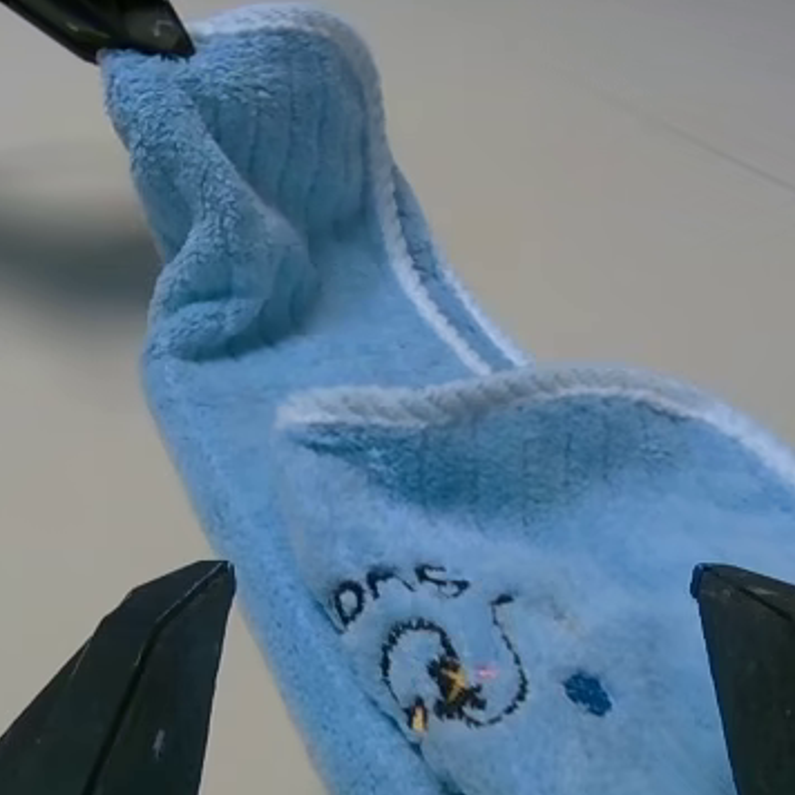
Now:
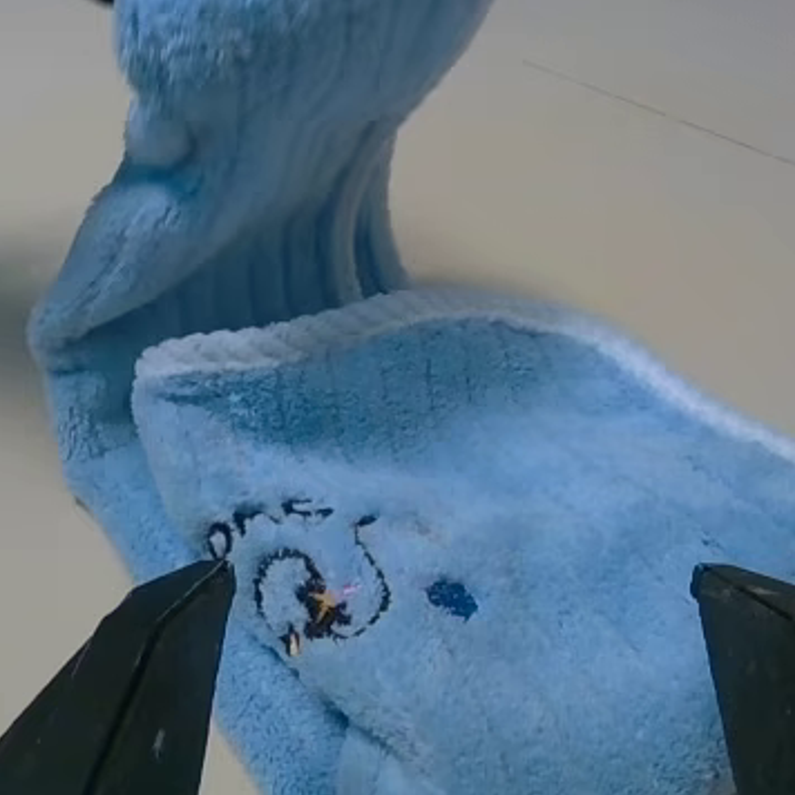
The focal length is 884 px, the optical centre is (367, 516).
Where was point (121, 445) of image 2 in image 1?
[246, 477]
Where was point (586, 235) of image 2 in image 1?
[712, 311]
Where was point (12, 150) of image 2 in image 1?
hidden
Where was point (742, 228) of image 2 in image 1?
out of view
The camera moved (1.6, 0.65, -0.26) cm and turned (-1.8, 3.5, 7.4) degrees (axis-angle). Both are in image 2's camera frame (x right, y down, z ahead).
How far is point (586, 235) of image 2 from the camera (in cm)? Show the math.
Match in image 1: (712, 311)
Lens distortion: small
Corrected for the turn = (712, 311) rotated by (1.8, -3.5, -7.4) degrees = (624, 247)
Shift in x = 624 − 586 = 38 px
Pixels from centre = 624 − 367 = 257 px
Depth = (focal length × move right − pixels from centre × move ahead) / shift = (884 × 1.6 − 257 × (-0.26)) / 38 = (1414.4 − (-66.82)) / 38 = 1481.22 / 38 = 39.0 cm
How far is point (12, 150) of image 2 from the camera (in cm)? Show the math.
Match in image 1: hidden, so can't triangulate
Depth ≈ 42.4 cm
